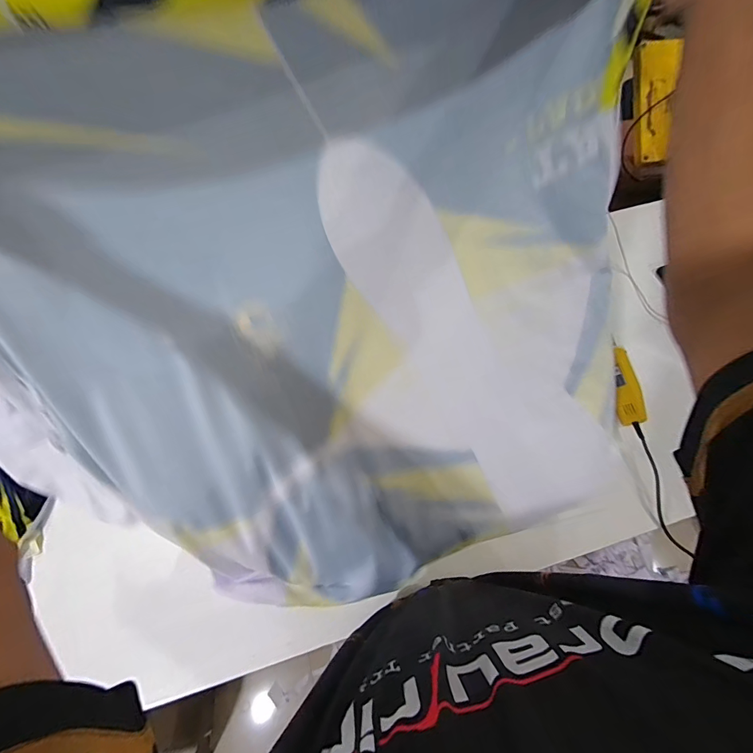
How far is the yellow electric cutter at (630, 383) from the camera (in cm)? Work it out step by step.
Edge pixels: (621, 346), (625, 426)
Real size across the line of sight ≈ 16.7 cm
Size in pixels = sqrt((625 - 621)^2 + (426 - 346)^2) = 80 px
Focal length ≈ 370 px
Depth = focal length * real size / size in pixels = 370 * 16.7 / 80 = 77.2 cm
